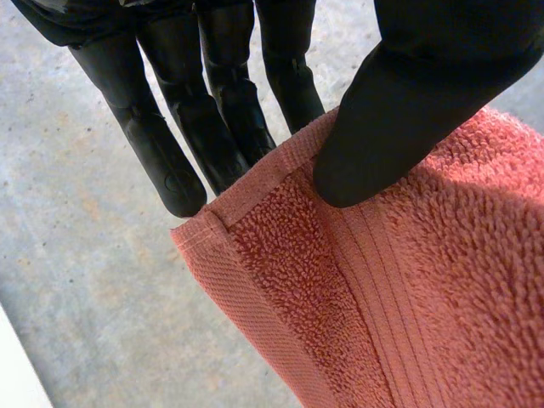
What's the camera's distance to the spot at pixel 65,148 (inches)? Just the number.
28.0
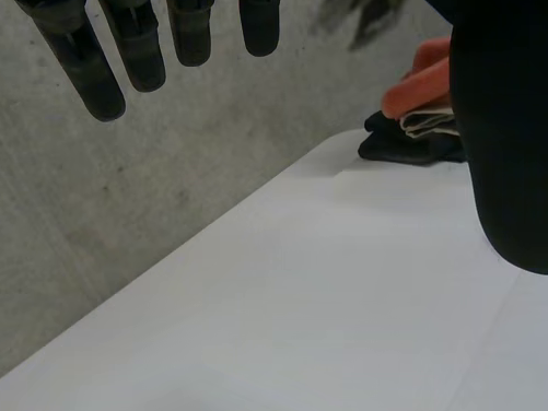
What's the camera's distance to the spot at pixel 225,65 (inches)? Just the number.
32.5
